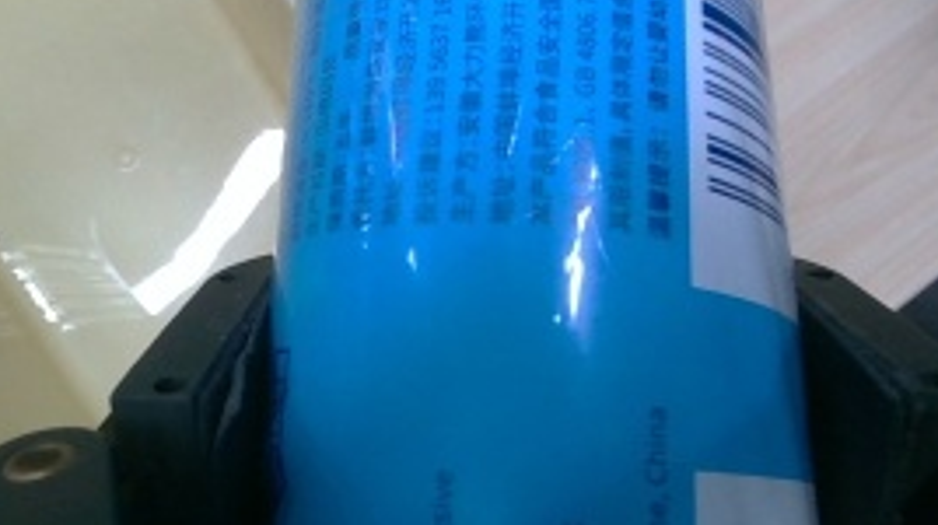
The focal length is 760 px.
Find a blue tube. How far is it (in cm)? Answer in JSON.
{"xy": [544, 509], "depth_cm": 6.4}
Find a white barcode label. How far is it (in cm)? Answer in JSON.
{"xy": [740, 246], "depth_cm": 7.5}
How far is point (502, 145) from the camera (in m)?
0.07
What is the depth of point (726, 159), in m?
0.08
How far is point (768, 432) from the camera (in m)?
0.07
